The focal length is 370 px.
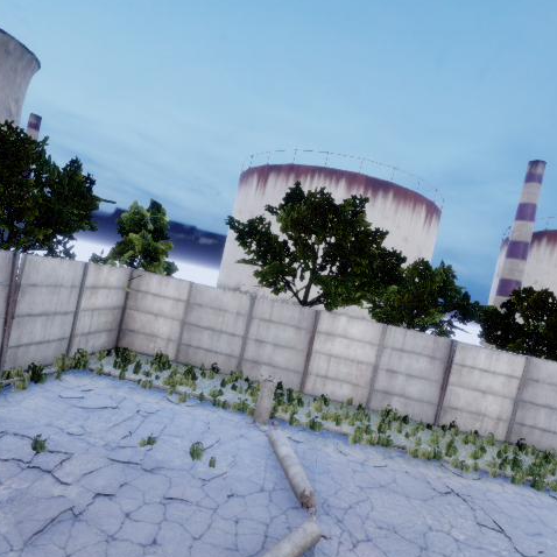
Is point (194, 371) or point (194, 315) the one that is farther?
point (194, 315)

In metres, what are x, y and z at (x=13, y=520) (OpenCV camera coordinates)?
(-4.10, 3.76, 5.70)

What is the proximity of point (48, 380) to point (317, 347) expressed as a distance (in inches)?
391

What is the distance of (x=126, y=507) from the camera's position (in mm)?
6511

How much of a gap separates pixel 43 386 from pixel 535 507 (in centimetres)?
1435

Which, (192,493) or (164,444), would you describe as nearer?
(192,493)

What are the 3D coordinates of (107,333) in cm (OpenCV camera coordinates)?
(-739, 245, 1622)

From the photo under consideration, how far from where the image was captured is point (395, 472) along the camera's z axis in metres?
10.2

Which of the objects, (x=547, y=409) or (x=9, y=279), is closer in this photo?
(x=9, y=279)

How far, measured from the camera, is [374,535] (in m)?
7.14

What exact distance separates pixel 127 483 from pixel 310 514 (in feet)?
12.2

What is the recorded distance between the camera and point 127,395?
11.7 m

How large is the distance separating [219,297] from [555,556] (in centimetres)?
1333

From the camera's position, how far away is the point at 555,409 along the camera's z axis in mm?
14911

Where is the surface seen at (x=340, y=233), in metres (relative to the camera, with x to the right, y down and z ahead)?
(2.92, -2.03, 17.39)

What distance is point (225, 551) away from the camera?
583 cm

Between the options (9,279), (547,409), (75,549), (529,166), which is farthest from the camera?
(529,166)

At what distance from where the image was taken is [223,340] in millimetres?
16543

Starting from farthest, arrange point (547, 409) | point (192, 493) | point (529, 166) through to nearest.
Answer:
point (529, 166)
point (547, 409)
point (192, 493)

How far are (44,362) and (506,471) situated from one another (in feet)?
51.9

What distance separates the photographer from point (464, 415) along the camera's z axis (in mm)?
15254

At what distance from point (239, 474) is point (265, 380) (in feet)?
11.4

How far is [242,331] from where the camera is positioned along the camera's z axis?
53.9 ft
